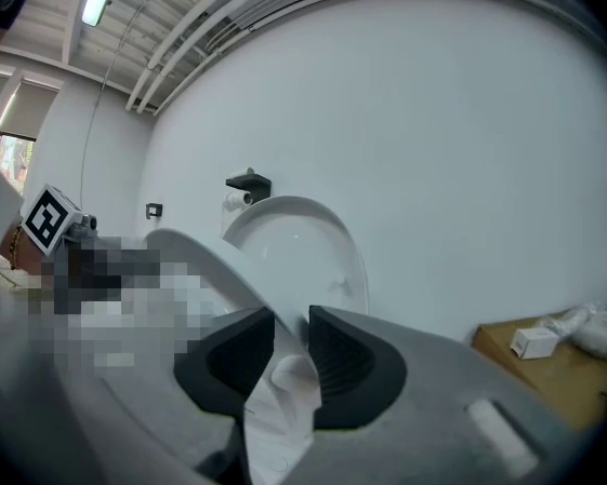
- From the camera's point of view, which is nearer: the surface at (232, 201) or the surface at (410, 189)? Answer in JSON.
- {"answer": "surface at (410, 189)"}
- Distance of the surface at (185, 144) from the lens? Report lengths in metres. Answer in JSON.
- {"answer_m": 0.94}
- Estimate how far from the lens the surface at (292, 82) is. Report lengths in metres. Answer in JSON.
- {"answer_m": 0.56}
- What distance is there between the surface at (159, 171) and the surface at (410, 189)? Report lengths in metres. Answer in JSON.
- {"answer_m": 1.90}
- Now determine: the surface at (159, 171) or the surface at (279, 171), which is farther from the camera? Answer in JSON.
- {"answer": "surface at (159, 171)"}
